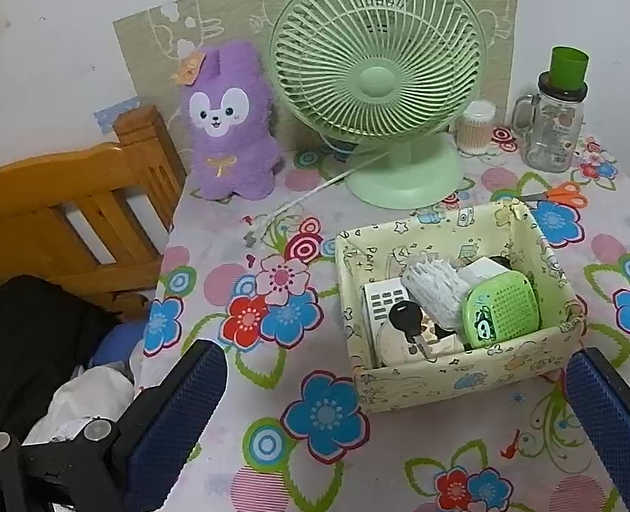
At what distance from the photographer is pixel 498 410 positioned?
34.2cm

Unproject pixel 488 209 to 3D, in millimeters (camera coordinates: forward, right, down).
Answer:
(378, 172, -45)

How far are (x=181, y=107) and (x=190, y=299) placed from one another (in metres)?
0.305

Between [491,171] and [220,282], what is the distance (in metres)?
0.413

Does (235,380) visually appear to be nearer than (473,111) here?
Yes

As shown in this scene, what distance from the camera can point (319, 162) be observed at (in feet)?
2.076

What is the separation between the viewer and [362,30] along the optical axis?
31.9 cm

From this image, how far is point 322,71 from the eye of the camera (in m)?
0.358

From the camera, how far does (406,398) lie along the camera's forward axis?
1.109ft

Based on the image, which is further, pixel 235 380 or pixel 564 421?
pixel 235 380

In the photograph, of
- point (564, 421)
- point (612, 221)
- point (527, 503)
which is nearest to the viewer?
point (527, 503)

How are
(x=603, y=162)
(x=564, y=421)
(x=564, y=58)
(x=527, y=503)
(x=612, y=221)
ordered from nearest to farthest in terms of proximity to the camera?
(x=527, y=503), (x=564, y=421), (x=564, y=58), (x=612, y=221), (x=603, y=162)

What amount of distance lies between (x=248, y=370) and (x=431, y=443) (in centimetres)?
20.1

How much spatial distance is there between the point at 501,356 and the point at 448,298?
0.086 m

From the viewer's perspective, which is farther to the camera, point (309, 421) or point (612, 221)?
point (612, 221)

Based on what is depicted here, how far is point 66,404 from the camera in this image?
0.587 metres

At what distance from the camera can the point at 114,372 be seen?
652 mm

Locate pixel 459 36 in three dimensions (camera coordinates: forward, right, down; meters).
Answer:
(0.316, 0.125, -0.200)

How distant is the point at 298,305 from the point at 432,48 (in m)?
0.308

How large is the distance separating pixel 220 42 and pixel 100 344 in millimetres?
690

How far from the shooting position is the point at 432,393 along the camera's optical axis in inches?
13.08

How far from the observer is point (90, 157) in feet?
1.975

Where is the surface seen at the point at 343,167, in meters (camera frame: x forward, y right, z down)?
(0.615, 0.042, -0.134)
